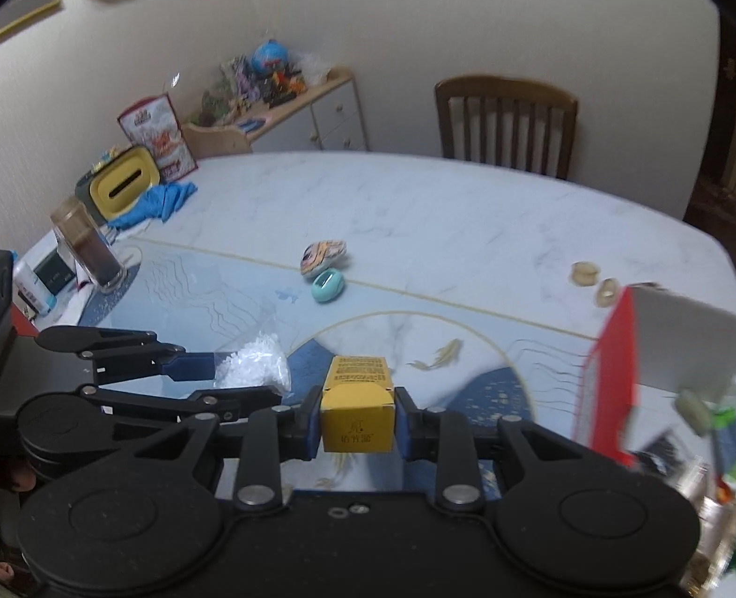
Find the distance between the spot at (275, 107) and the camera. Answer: around 91.7 centimeters
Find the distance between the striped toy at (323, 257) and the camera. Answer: around 38.8 centimeters
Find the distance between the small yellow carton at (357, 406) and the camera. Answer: around 11.8 centimeters
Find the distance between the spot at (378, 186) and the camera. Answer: around 52.6 centimeters
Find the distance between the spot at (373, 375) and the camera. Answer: around 14.2 centimeters
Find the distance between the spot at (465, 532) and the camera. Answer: around 4.6 centimeters
